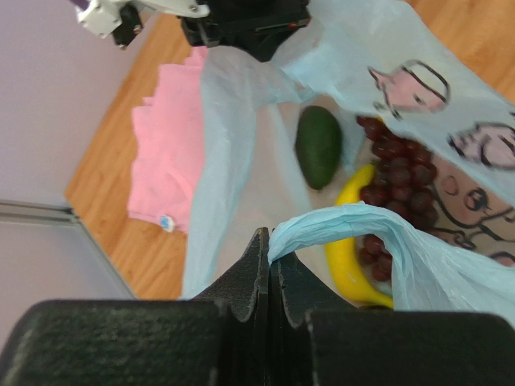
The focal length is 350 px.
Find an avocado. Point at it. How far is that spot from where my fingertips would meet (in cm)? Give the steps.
Where the fingertips would meet: pixel (271, 240), depth ≈ 14.9 cm
Avocado: pixel (319, 132), depth ≈ 41.4 cm
Forward = object depth - fingertip depth = 41.4 - 14.9 = 26.5 cm
Right of the fingertips ≈ 5.6 cm
Down from the fingertips ≈ -9.5 cm
Distance = √(forward² + right² + down²) = √(26.5² + 5.6² + (-9.5)²) = 28.7 cm
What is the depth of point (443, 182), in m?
0.376
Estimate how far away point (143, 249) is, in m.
0.586
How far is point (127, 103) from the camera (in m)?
0.663
